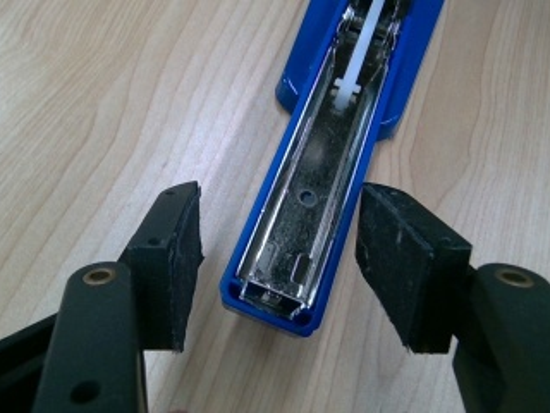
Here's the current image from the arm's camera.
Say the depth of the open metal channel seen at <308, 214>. Roughly 9.4cm.
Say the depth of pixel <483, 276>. Roughly 6.9cm.
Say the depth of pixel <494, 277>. Roughly 6.8cm.
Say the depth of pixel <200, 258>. Roughly 9.6cm.
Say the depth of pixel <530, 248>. Roughly 14.1cm.
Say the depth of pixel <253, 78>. Roughly 15.5cm.
